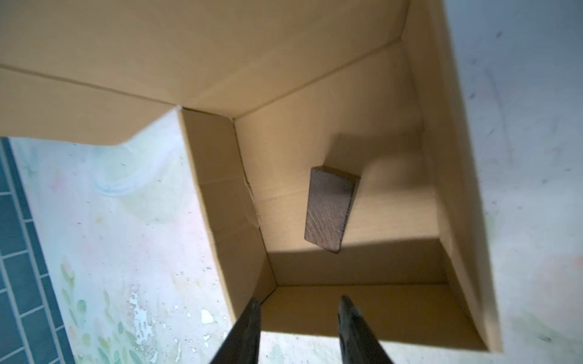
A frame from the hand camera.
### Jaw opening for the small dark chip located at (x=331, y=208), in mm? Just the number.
33

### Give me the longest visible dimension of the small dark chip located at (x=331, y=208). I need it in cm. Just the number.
5.9

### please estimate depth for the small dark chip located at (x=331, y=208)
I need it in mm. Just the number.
155

